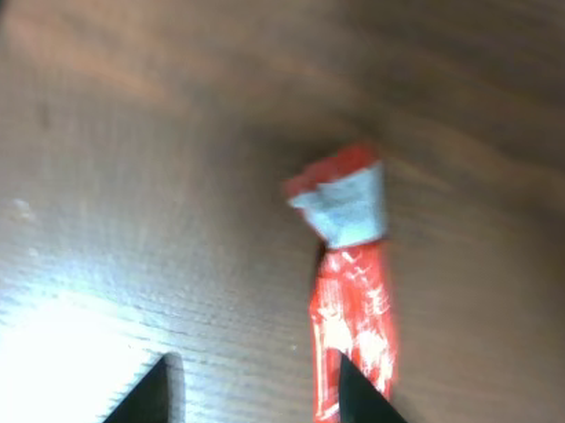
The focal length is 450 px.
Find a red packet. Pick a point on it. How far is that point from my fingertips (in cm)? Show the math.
Where the fingertips would meet: at (244, 390), depth ≈ 9.5 cm
Red packet: at (336, 192), depth ≈ 17.9 cm
Forward = object depth − fingertip depth = 17.9 − 9.5 = 8.4 cm
Right of the fingertips ≈ 3.7 cm
Down from the fingertips ≈ -4.9 cm
Total distance = √(forward² + right² + down²) = √(8.4² + 3.7² + (-4.9)²) = 10.4 cm
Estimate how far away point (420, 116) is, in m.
0.18
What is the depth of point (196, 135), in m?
0.17
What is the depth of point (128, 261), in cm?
17.5
